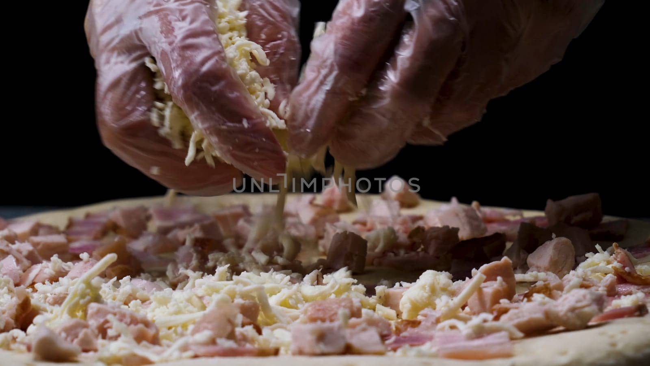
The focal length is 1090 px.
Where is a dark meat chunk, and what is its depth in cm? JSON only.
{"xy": [576, 210], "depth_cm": 47.1}
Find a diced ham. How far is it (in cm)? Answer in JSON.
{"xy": [474, 346], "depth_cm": 32.9}
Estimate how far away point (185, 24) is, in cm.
39.7
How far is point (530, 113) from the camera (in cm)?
62.5
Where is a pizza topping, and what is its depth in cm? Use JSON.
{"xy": [457, 219], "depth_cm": 48.6}
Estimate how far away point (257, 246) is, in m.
0.443
